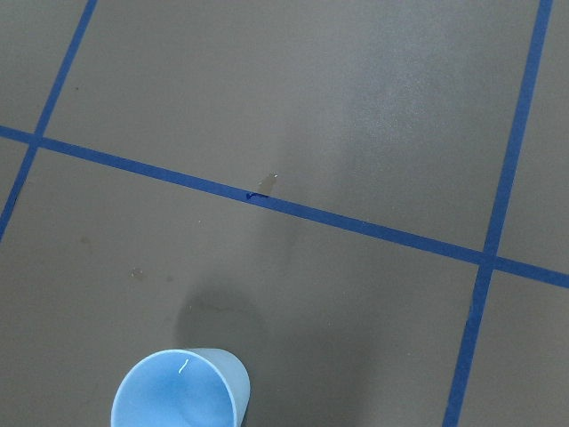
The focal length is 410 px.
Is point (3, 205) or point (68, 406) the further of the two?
point (3, 205)

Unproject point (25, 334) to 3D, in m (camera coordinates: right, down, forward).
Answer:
(-0.218, 0.103, 0.343)

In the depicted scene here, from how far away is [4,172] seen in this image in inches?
14.67

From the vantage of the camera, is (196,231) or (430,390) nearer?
(430,390)

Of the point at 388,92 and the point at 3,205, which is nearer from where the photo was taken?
the point at 388,92

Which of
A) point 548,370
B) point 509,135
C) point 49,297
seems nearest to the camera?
point 548,370

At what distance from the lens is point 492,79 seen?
1.069ft

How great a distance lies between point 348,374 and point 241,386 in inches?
3.23

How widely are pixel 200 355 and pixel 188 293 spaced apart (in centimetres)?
9.1

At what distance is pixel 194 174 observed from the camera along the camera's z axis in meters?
0.347

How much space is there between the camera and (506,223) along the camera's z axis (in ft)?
1.006

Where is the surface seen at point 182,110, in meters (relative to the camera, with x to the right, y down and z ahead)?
(-0.089, -0.088, 0.358)

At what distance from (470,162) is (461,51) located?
0.094 metres

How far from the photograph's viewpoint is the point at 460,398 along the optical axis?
291 millimetres

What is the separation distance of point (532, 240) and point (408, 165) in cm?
10.5

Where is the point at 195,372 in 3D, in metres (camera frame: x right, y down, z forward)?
(-0.067, 0.121, 0.309)

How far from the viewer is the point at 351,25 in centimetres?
35.0

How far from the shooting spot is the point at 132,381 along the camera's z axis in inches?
9.71

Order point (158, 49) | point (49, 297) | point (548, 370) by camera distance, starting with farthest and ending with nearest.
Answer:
point (158, 49) → point (49, 297) → point (548, 370)

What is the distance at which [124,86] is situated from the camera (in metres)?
0.370

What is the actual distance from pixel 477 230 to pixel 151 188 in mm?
264

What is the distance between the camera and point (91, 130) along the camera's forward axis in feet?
1.205

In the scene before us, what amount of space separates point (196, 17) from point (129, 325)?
10.83 inches
